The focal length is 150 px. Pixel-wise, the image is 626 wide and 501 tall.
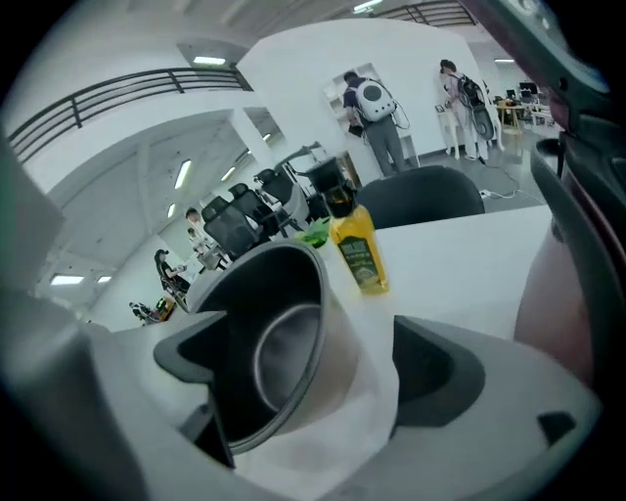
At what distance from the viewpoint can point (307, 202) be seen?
1.420 m

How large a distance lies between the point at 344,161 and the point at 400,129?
103.6 cm

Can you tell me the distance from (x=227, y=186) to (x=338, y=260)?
810.2 centimetres

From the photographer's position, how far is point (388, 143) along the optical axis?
1577mm

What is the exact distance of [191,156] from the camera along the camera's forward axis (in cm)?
259.7

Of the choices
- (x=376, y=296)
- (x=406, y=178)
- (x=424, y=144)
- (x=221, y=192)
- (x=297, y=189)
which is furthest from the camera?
(x=221, y=192)

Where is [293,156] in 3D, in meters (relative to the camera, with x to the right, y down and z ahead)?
(-0.243, -1.253, 1.844)

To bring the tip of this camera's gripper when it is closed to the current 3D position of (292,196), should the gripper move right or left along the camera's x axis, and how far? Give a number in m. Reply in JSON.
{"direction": "left", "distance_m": 0.182}

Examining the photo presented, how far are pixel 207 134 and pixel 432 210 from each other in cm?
400.8

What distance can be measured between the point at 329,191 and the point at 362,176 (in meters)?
2.631

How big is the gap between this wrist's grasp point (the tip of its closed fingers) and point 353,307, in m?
0.148

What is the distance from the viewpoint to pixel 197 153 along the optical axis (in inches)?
106.37

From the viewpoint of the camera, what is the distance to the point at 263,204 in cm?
204.9

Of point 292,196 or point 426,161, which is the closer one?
point 292,196

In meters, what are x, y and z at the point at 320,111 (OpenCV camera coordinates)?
(0.158, -2.442, 2.099)

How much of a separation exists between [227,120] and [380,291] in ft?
13.290

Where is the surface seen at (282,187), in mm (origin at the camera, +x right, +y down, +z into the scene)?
(-354, -717, 1690)

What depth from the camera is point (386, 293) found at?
0.705 ft

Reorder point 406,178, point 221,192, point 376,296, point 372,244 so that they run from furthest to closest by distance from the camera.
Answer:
1. point 221,192
2. point 406,178
3. point 376,296
4. point 372,244

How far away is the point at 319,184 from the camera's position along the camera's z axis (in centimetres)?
14.3

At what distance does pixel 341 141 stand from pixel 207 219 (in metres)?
2.539

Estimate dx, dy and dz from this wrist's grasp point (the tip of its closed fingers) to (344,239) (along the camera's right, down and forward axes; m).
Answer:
(0.045, -0.062, 0.061)

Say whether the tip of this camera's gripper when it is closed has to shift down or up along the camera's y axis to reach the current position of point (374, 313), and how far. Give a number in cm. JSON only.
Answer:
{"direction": "down", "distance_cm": 4.7}

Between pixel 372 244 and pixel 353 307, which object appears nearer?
pixel 372 244

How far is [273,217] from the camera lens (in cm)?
164.7

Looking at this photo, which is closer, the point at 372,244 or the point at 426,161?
the point at 372,244

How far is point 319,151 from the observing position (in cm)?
237.4
